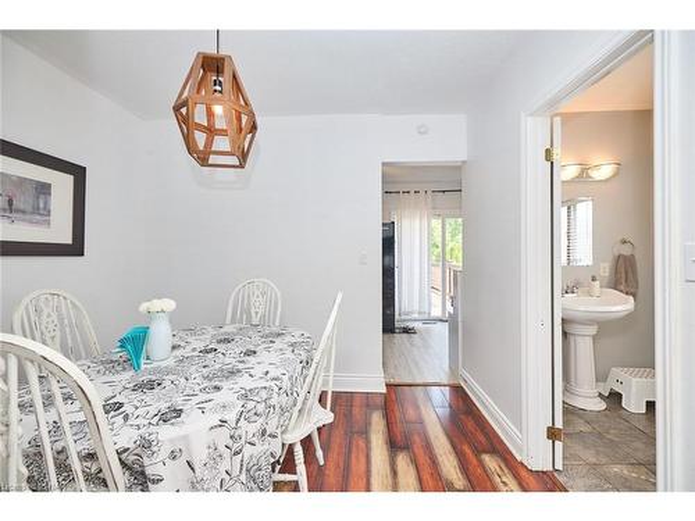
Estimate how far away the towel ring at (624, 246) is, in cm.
259.4
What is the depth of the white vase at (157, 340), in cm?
138.9
